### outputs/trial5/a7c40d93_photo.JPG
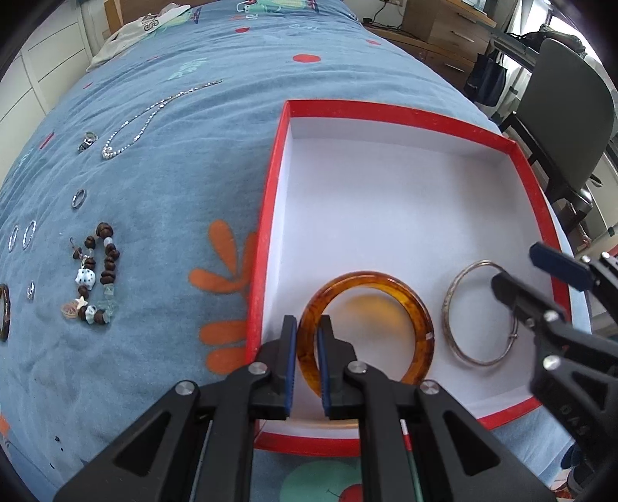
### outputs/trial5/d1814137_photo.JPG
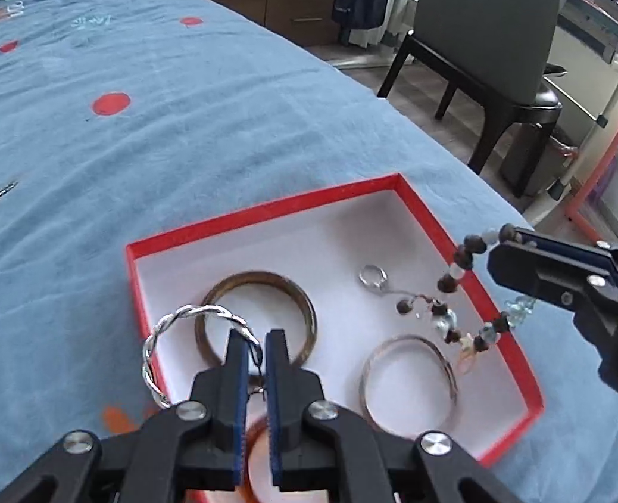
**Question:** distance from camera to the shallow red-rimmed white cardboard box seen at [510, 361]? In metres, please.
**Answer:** 0.213

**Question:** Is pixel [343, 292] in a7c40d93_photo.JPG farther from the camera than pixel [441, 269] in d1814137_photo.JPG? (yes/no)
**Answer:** No

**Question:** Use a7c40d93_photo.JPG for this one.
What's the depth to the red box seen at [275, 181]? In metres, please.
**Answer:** 0.125

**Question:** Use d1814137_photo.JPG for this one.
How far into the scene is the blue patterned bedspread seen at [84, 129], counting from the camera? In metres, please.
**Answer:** 0.307

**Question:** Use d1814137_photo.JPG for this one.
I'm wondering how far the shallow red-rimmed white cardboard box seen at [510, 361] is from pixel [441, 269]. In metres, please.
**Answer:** 0.085

